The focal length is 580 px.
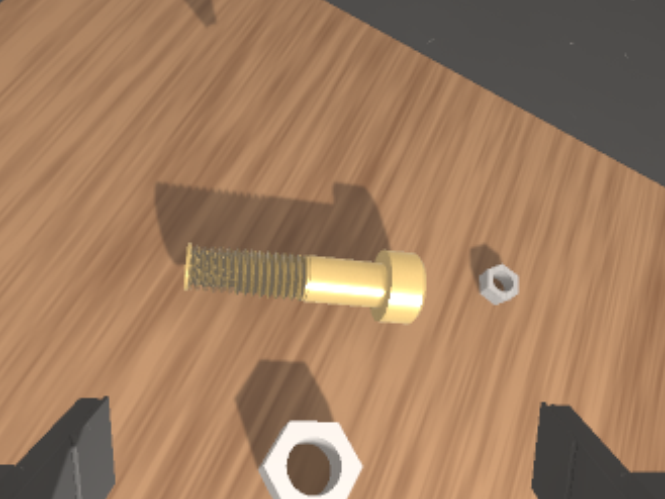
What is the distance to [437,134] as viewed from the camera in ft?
1.032

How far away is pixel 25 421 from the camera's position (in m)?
0.207

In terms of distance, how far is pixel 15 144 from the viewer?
0.253 m

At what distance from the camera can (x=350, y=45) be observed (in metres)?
0.327

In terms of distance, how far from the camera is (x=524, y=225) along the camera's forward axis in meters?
0.302

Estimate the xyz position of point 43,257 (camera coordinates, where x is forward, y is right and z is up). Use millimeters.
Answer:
(234, -116, -4)

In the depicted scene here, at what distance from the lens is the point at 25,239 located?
0.236m

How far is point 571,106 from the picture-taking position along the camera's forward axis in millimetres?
352

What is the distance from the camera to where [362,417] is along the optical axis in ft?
0.778

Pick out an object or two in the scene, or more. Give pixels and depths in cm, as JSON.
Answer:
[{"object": "bolt", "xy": [318, 279], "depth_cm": 23.2}, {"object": "nut", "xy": [336, 459], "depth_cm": 21.6}]

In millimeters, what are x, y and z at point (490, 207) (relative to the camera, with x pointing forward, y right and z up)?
(302, 82, 22)
